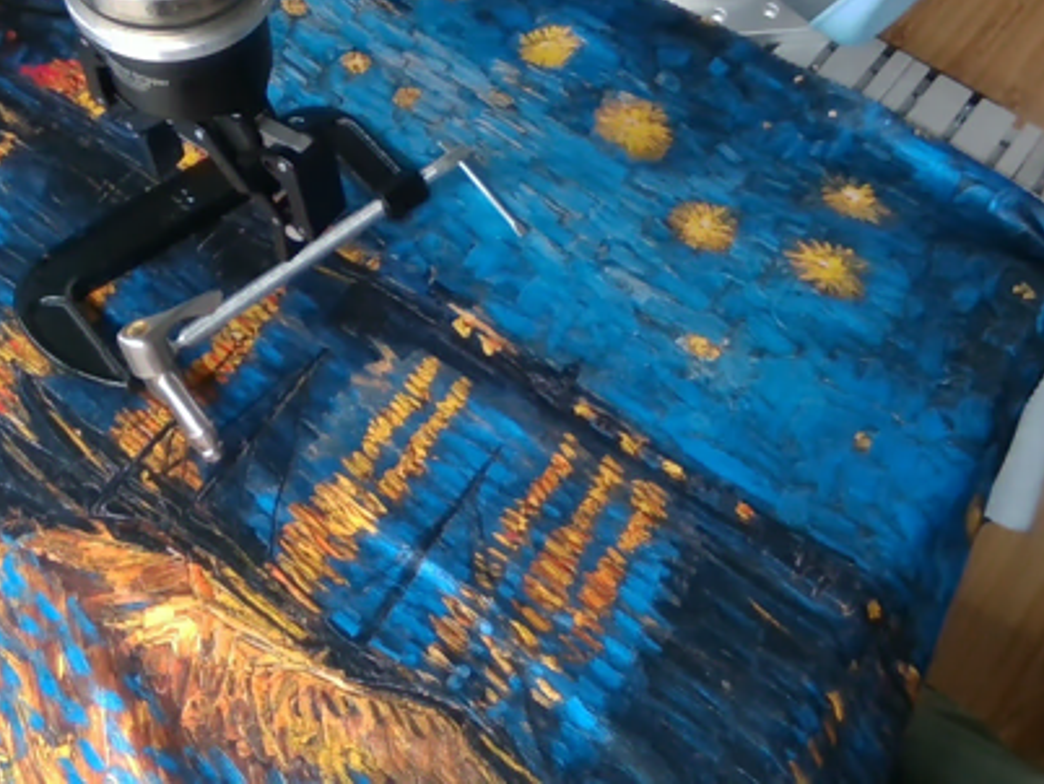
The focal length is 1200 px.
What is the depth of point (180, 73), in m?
0.502
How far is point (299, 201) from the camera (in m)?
0.552
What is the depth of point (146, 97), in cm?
51.7
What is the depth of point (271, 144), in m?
0.546
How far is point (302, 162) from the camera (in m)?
0.540
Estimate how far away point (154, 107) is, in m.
0.522
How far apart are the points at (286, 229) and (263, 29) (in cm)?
11.3
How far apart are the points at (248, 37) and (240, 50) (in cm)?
0.7
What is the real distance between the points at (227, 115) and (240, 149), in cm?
2.2
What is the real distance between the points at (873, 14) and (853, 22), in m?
0.015
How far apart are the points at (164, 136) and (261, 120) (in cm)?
11.1
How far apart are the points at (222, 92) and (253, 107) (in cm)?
2.4
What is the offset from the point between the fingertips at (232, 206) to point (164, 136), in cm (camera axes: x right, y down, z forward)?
-3.4, -3.6, -0.8
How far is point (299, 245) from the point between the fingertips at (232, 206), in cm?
5.8
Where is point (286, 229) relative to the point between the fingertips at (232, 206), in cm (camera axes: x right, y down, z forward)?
3.6, 1.6, -4.4
